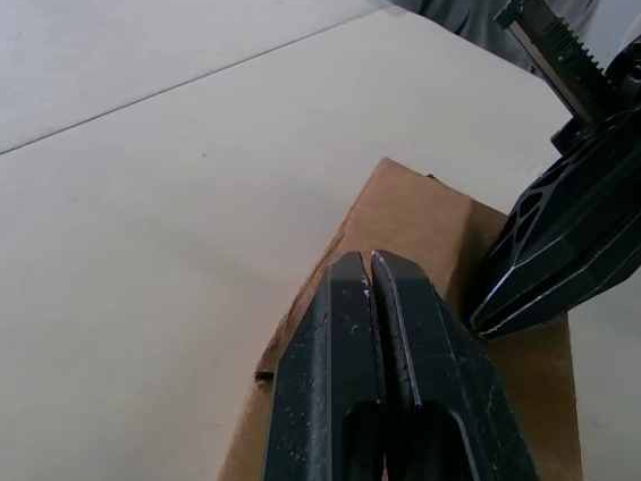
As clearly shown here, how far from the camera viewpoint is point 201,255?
0.175m

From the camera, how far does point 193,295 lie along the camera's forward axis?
0.161 metres

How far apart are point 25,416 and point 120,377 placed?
2.5 centimetres

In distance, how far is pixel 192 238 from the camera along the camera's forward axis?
181 millimetres

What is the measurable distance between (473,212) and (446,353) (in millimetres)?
91

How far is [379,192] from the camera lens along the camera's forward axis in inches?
5.42

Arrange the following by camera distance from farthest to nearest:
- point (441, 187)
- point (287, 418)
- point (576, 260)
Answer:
point (441, 187), point (576, 260), point (287, 418)

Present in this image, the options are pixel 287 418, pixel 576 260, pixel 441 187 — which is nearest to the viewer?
pixel 287 418

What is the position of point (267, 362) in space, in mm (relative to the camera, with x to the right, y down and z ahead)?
(-11, 26, 97)

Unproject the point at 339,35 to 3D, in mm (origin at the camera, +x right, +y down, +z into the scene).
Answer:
(18, -184, 398)

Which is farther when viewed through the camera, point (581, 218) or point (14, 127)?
point (14, 127)

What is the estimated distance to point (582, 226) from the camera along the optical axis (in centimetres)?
10.6

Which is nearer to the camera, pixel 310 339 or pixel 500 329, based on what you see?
pixel 310 339

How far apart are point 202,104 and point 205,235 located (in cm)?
10.5

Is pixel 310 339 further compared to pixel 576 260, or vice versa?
pixel 576 260

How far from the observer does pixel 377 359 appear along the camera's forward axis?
0.063m

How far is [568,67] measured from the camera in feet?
0.452

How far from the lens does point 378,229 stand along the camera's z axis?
125 mm

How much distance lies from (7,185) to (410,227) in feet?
0.519

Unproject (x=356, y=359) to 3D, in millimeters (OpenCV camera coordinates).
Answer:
(5, 16, 61)

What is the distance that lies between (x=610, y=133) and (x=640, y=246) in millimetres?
32

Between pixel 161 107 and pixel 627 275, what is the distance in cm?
22.4

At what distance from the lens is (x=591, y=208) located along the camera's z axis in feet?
0.352
